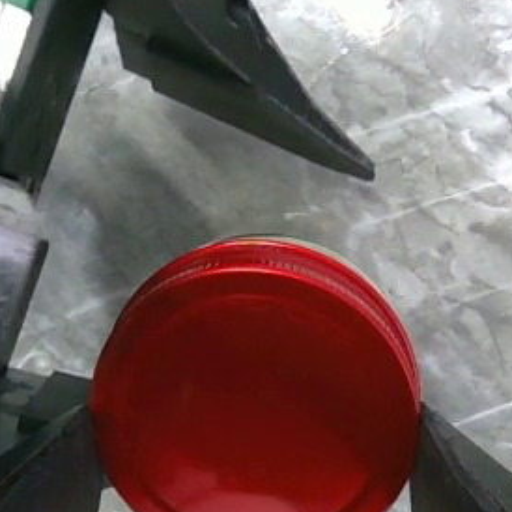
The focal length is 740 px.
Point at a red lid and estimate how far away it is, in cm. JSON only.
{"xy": [255, 393], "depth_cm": 13.6}
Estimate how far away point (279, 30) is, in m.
0.238
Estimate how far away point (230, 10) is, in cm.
15.6
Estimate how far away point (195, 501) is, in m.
0.143
